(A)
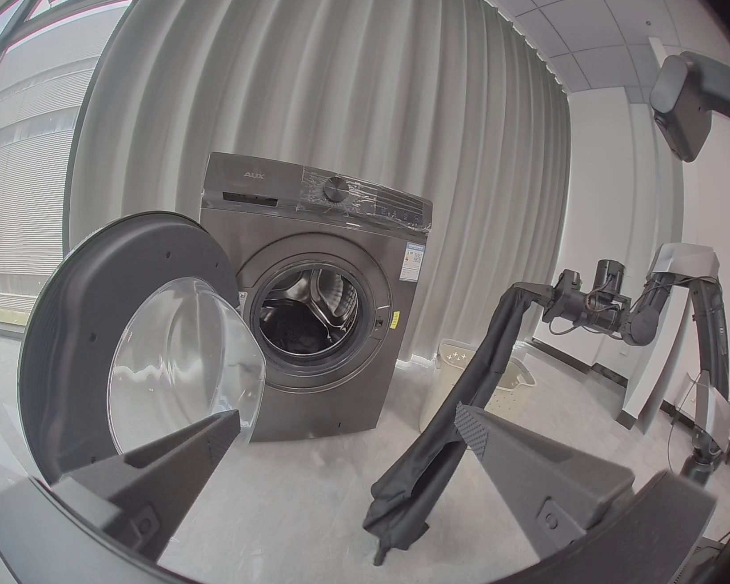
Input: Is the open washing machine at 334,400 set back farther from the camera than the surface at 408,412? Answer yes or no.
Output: No.
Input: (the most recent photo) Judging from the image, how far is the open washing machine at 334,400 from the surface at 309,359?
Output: Around 0.156m, point to point.
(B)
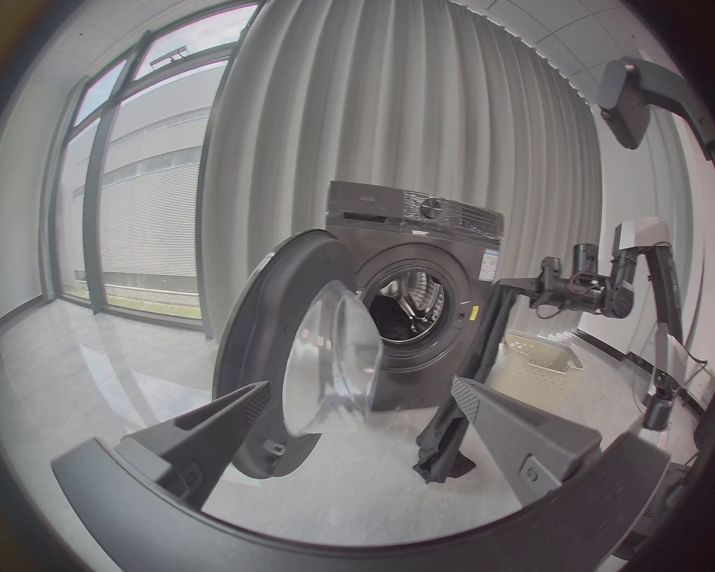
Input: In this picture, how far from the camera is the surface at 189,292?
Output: Around 1.111m.
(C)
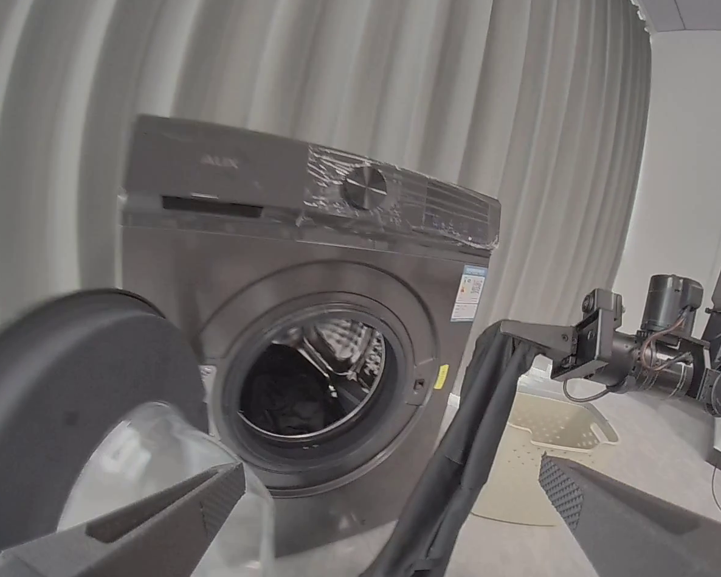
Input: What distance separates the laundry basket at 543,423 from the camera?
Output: About 0.881m from the camera.
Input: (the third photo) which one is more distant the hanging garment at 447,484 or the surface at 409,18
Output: That's the surface at 409,18.
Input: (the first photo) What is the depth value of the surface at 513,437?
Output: I'd estimate 0.065m.
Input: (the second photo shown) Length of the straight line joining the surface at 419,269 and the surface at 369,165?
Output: The distance is about 0.625m.
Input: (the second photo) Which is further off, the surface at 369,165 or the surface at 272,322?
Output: The surface at 369,165, by depth.
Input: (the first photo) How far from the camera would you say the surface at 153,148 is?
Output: The camera is 0.534m from the surface at 153,148.
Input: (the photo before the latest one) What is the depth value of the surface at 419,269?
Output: Roughly 0.570m from the viewpoint.
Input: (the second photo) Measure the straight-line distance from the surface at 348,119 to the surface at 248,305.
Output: roughly 1.007m
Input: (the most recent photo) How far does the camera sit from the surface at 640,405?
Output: Somewhere near 1.554m.
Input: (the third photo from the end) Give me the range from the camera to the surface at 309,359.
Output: Looks like 0.679m.
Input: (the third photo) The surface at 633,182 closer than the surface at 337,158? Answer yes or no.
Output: No.
